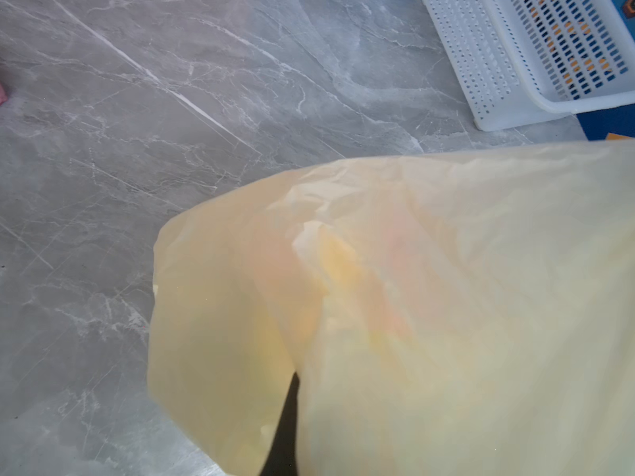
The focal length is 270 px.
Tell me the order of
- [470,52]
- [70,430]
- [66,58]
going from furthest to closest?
[470,52] → [66,58] → [70,430]

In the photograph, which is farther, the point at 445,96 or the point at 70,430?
the point at 445,96

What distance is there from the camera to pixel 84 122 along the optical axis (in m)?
0.285

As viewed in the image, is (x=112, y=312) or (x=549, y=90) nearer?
(x=112, y=312)

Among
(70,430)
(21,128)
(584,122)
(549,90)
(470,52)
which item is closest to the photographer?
(70,430)

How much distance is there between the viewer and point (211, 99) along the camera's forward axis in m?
0.331

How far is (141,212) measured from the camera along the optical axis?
281 mm

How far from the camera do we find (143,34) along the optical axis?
0.325 meters

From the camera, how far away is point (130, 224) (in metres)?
0.276

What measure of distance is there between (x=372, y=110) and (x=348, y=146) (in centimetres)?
7.4

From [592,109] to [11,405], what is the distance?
2.280ft

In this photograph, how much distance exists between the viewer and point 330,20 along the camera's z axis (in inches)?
16.24

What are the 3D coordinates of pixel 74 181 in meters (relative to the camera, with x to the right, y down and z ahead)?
(-0.256, -0.056, 0.270)

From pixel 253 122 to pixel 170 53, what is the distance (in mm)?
133

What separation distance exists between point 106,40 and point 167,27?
0.073 m

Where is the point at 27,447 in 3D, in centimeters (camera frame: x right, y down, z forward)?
(-24.5, 16.6, 22.0)

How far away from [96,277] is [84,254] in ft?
0.085

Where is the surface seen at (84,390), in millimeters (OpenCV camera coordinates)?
(-212, 130, 238)

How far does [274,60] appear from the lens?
1.210 ft

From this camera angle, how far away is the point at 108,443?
0.235 metres

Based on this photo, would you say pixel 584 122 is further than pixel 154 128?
Yes

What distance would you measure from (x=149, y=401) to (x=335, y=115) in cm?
37.8

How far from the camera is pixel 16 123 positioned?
10.49 inches
